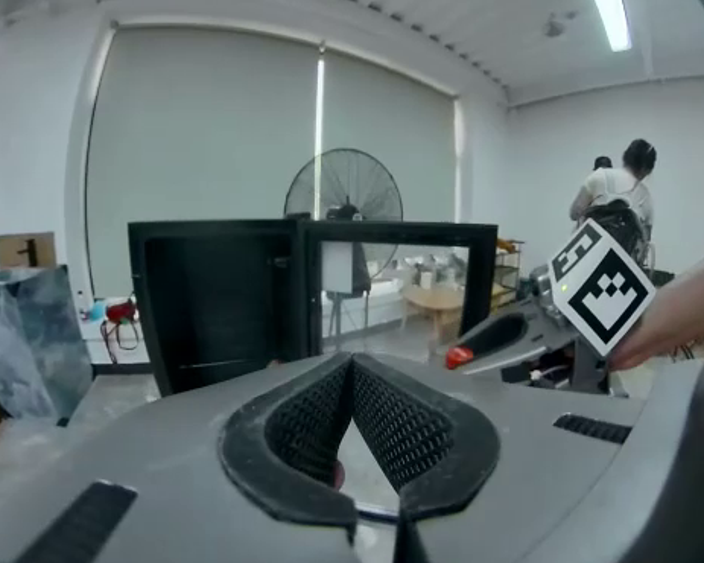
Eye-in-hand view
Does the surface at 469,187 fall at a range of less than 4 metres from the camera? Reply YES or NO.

YES

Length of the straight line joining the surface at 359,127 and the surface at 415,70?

0.90 metres

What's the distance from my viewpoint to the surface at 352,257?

0.48 metres

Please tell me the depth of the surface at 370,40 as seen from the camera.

1.31 metres

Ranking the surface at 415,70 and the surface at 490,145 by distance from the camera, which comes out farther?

the surface at 490,145

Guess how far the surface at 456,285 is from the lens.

0.43 metres

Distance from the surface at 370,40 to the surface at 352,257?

2.16 metres

